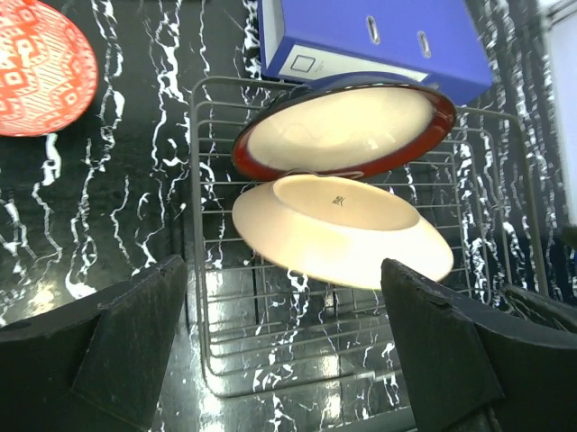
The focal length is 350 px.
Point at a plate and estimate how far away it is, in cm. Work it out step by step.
Position in the image: (365, 123)
Endpoints: (244, 129), (454, 120)
Size in the image = sqrt((454 - 244)**2 + (129 - 120)**2) = 210 px
Actual size ~ 18.0 cm
Depth = focal length * actual size / size in the image = 350 * 18.0 / 210 = 30.0 cm
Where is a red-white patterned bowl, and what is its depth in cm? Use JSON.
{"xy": [49, 69], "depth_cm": 31.7}
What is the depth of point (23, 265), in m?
0.304
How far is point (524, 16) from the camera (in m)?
0.666
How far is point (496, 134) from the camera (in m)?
0.588
